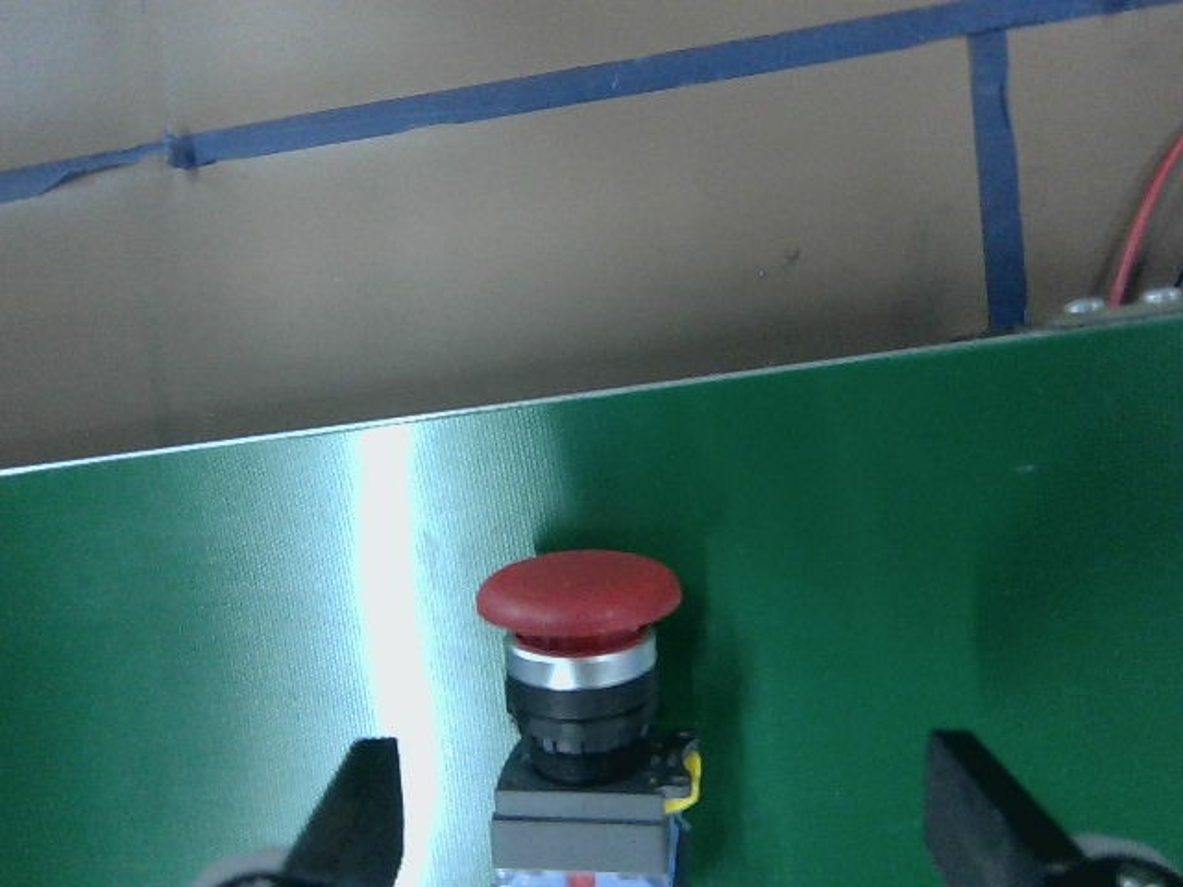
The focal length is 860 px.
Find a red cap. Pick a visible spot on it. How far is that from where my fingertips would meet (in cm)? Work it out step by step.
Where the fingertips would meet: at (658, 752), depth: about 16.0 cm
Red cap: at (568, 601), depth: about 16.2 cm
Forward = object depth - fingertip depth = 16.2 - 16.0 = 0.2 cm
Right of the fingertips: about -1.7 cm
Down from the fingertips: about -2.8 cm
Straight-line distance = sqrt(forward^2 + right^2 + down^2) = sqrt(0.2^2 + (-1.7)^2 + (-2.8)^2) = 3.3 cm
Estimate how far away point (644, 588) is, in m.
0.166
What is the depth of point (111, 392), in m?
0.278
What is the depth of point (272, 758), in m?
0.198
